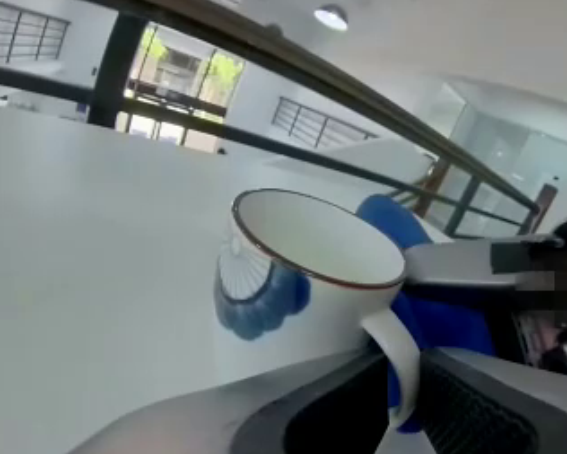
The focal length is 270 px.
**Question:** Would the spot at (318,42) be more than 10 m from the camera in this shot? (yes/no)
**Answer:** No.

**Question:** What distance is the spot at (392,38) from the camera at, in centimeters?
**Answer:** Looks like 347.9 cm.

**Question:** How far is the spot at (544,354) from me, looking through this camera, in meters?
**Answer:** I'd estimate 0.101 m.

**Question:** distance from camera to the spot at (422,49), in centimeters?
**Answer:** Depth: 304.3 cm.

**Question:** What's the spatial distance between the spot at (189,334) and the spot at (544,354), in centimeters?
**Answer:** It's about 22.1 cm.

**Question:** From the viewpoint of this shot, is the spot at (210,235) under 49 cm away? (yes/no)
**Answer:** Yes.

